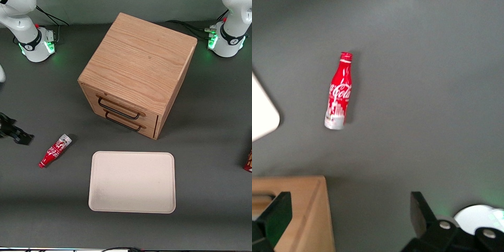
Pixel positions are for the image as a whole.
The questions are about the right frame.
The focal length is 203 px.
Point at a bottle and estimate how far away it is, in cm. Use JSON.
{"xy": [337, 94], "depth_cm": 47.1}
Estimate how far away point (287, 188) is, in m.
0.554
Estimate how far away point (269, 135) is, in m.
0.564
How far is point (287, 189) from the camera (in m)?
0.549
